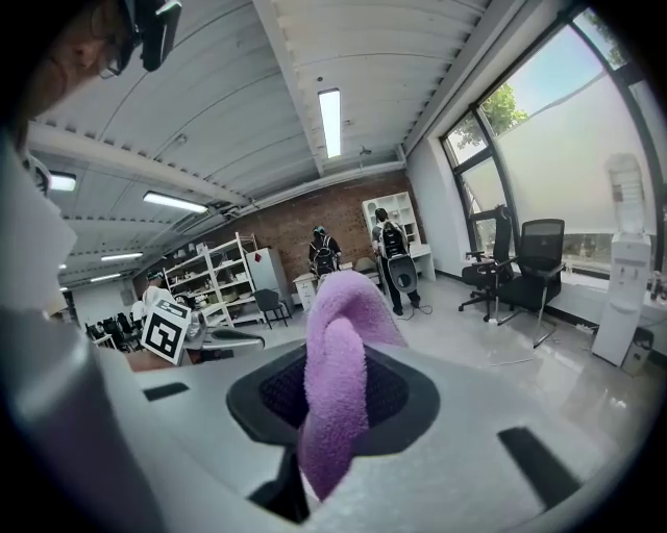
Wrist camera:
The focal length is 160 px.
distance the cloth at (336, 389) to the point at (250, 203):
431 cm
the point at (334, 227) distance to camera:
343 cm
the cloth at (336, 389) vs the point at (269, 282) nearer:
the cloth at (336, 389)
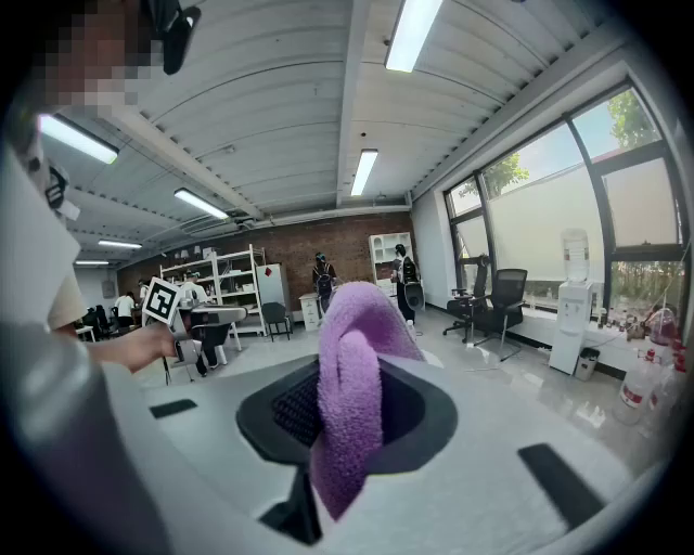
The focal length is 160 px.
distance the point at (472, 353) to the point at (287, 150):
354 cm
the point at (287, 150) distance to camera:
180 cm
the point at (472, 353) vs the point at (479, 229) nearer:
the point at (472, 353)
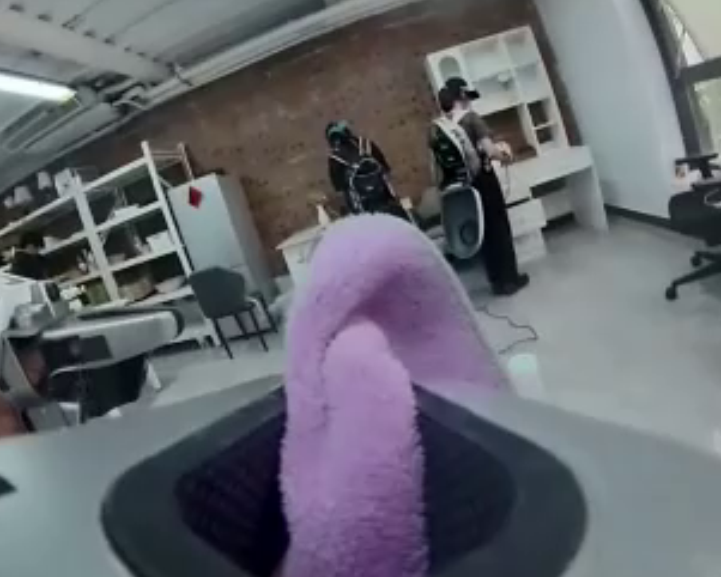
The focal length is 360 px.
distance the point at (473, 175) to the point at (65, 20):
311 cm
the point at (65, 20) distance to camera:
165 cm
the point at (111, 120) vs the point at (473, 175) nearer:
the point at (473, 175)
